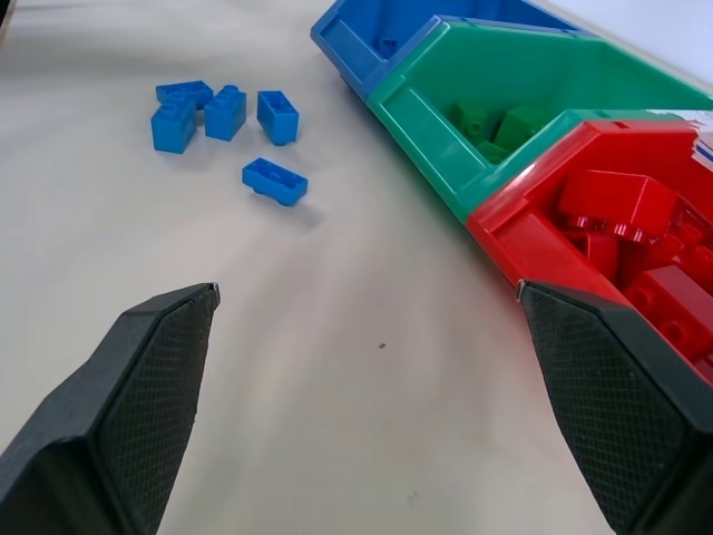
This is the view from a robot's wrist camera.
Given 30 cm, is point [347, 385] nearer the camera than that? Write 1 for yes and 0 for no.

1

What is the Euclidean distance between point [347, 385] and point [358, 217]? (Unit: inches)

Roughly 3.9 in in a straight line.

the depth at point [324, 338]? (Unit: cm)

The camera is 17.2 cm from point [324, 338].

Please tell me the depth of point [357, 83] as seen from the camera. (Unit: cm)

Close to 28.5 cm.

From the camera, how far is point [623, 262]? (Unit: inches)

Roughly 7.3 in.

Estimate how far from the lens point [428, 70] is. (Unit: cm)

About 26.4 cm from the camera.

